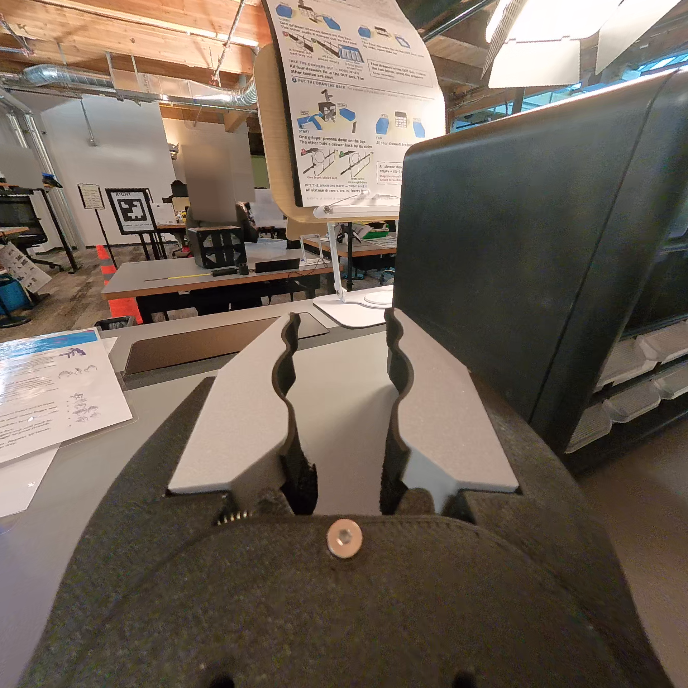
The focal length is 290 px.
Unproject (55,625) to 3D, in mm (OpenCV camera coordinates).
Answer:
(-44, 43, 44)

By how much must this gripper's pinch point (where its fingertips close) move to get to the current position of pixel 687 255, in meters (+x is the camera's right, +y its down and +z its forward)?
(0.187, -0.032, 0.005)

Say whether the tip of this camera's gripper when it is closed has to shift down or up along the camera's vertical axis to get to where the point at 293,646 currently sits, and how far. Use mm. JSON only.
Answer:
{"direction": "down", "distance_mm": 57}

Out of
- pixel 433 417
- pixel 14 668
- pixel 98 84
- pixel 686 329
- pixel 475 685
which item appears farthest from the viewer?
pixel 98 84

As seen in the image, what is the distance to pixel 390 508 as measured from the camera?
7.19 inches

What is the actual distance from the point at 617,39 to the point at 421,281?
2.318 feet

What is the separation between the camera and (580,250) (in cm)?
12.3

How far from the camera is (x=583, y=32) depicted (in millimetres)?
544

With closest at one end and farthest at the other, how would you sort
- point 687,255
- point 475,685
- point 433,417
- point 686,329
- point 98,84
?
point 475,685, point 433,417, point 687,255, point 686,329, point 98,84

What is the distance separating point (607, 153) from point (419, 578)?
154 mm

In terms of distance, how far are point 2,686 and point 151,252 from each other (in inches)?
152.57

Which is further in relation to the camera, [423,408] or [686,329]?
[686,329]

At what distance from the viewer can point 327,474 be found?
207 mm

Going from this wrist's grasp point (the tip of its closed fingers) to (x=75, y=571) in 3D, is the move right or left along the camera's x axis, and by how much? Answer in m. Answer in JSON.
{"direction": "left", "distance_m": 0.047}

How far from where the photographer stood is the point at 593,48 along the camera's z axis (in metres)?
0.564

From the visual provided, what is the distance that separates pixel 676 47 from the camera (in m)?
4.005

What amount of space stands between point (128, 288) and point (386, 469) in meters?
1.602

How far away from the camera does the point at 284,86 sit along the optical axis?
1.330ft

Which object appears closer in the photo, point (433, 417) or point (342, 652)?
point (342, 652)

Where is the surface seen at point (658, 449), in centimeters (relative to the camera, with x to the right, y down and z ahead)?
(24.7, 8.3, 22.7)

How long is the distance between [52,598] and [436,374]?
21.6 cm

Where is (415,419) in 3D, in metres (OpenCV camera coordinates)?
(0.019, 0.020, 0.078)

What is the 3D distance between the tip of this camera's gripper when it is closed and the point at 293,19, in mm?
529

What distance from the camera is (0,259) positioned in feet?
9.294

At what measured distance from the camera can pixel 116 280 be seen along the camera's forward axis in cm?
148.2

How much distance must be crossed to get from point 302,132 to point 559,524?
51.8 cm

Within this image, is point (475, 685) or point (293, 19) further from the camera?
point (293, 19)
